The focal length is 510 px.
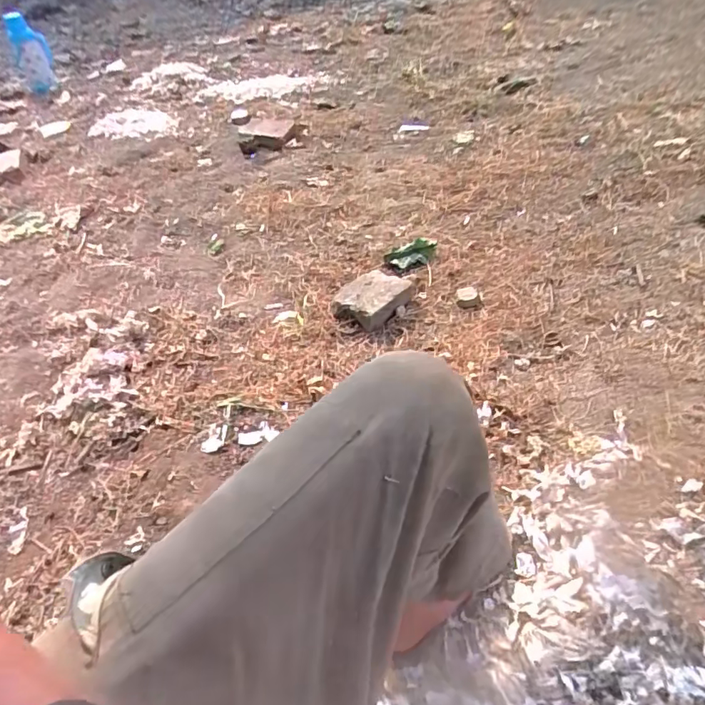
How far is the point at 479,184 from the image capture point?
1.634 m

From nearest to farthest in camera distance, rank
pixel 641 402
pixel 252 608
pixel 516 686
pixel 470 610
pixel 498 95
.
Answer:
1. pixel 252 608
2. pixel 516 686
3. pixel 470 610
4. pixel 641 402
5. pixel 498 95

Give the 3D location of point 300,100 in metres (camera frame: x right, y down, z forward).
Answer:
(-0.241, -1.157, 2.339)

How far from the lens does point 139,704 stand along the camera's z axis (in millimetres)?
284

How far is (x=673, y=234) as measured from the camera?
1.352 meters

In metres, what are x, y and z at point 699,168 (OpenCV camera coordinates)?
(1.059, -0.563, 1.551)

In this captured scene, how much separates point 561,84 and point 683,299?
167.7 cm

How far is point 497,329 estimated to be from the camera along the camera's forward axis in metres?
1.146

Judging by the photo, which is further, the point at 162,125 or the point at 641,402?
the point at 162,125

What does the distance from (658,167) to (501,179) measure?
0.480 metres

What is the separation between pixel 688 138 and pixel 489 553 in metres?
1.789

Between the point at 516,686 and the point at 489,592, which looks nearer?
the point at 516,686

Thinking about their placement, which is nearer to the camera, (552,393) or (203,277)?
(552,393)

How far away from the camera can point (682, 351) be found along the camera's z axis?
1.040 metres

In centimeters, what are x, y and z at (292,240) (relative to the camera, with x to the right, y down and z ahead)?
(-17.6, -32.8, 148.6)

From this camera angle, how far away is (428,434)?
0.345 metres

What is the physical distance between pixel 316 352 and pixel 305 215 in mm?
583

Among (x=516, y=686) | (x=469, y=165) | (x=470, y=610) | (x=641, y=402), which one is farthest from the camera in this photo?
(x=469, y=165)

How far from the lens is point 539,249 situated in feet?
4.464

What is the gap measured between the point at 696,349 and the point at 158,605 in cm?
111.7

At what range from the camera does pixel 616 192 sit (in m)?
1.528

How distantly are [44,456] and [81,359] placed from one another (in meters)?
0.258

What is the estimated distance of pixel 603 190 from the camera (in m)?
1.544
